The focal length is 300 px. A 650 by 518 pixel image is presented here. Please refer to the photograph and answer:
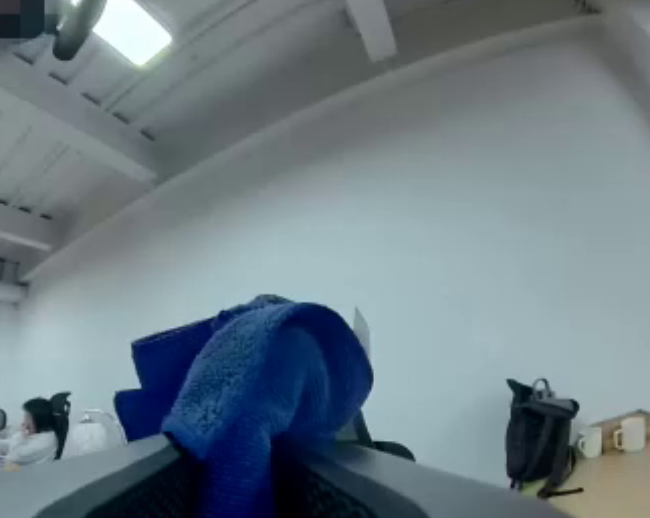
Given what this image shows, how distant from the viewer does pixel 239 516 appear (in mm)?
77

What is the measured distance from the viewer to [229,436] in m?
0.083

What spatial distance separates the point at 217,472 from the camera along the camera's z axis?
78mm

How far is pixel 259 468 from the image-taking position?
85 millimetres

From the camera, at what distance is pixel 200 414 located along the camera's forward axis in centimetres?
8.4

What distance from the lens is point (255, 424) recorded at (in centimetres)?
8.8

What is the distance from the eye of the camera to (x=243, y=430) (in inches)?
3.37

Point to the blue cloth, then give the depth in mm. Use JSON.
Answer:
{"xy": [237, 474], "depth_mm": 80}
